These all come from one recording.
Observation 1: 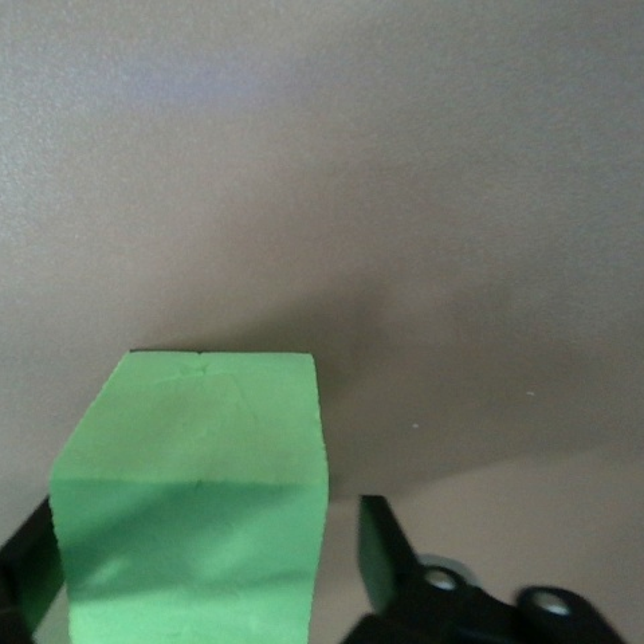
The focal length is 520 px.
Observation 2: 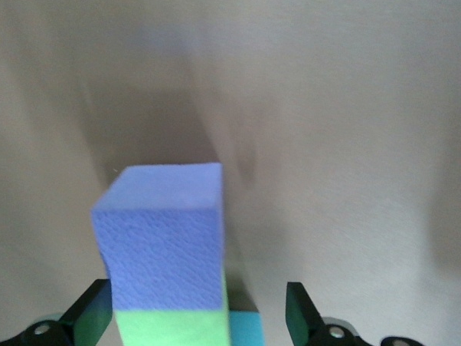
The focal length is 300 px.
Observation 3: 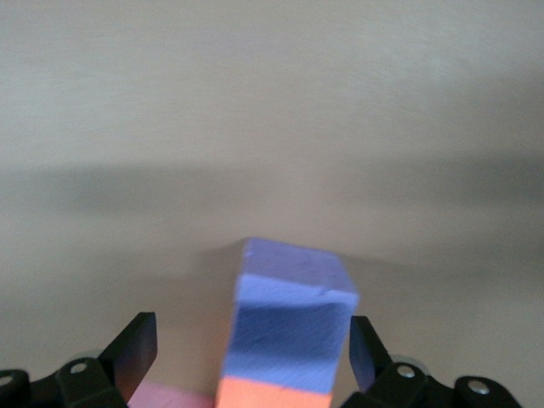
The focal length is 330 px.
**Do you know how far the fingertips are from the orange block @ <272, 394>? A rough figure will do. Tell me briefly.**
3 centimetres.

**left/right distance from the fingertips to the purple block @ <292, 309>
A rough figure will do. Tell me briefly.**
Best guess: 2 centimetres right.

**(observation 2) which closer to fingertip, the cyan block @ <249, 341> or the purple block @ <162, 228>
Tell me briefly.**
It's the purple block.

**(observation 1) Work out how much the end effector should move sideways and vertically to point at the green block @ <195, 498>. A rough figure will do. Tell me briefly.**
Go 0 centimetres left and 3 centimetres up.

